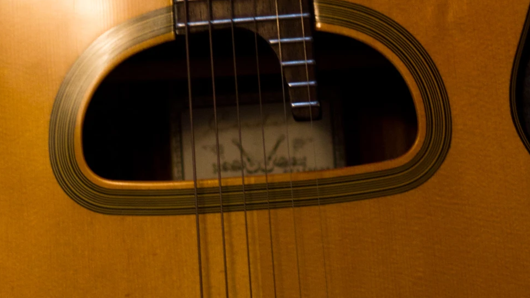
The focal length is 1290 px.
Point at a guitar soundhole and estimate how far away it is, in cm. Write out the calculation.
Position in the image: (243, 111)
Edges: (85, 119), (413, 103)
Apparent size = √((413 - 85)² + (119 - 103)²) = 328 px
Actual size ≈ 17.4 cm
Distance = focal length × actual size / apparent size = 1290 × 17.4 / 328 = 68.4 cm
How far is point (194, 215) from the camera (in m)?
0.577
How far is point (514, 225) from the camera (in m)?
0.580
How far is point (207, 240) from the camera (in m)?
0.574
